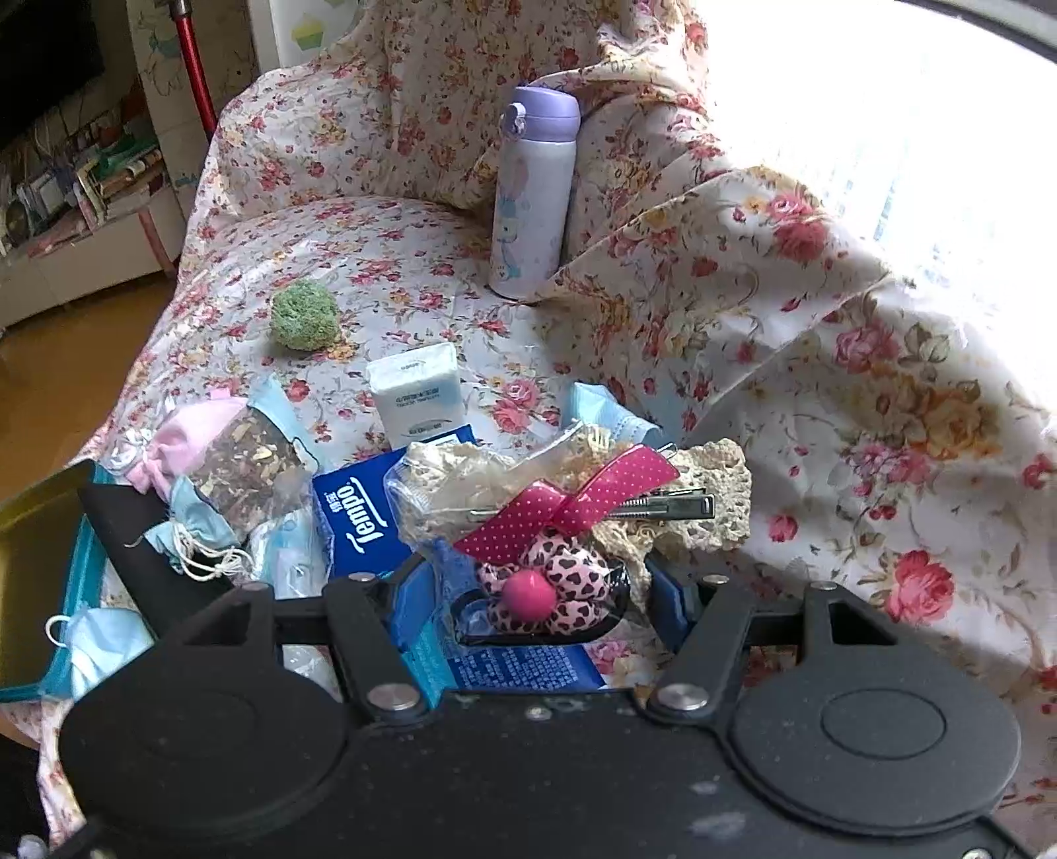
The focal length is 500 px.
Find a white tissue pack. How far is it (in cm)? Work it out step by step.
Position in the image: (419, 390)
Edges: (376, 407), (460, 383)
Span in pixels = √((460 - 376)² + (407 - 383)²) = 87 px
Physical span ≈ 5.1 cm
Distance from the camera = focal length × physical span / span in pixels = 500 × 5.1 / 87 = 29.3 cm
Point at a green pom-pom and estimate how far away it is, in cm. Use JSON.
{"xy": [304, 322], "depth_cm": 35.9}
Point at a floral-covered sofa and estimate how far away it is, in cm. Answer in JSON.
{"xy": [396, 264], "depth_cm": 47.8}
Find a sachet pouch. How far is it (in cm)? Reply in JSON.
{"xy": [244, 462], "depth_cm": 24.7}
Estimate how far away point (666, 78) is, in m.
0.289
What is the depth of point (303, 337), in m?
0.364
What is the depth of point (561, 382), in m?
0.363
